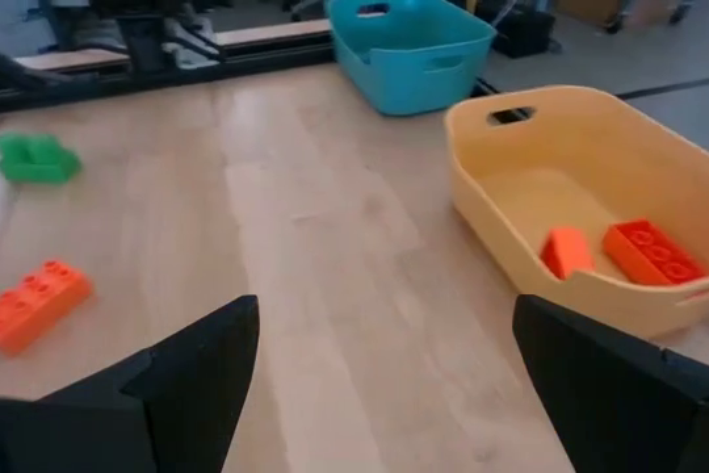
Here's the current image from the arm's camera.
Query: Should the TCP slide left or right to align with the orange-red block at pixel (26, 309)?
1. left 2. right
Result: 1. left
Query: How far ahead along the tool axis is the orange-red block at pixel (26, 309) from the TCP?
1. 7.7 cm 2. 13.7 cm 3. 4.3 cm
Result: 2. 13.7 cm
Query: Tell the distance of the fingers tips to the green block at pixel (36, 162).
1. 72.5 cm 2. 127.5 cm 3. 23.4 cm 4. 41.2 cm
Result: 4. 41.2 cm
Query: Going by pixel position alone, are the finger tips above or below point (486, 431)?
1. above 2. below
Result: 1. above
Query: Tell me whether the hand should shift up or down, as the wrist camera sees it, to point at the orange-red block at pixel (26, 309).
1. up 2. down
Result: 2. down
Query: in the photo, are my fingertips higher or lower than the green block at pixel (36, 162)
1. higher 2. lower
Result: 2. lower
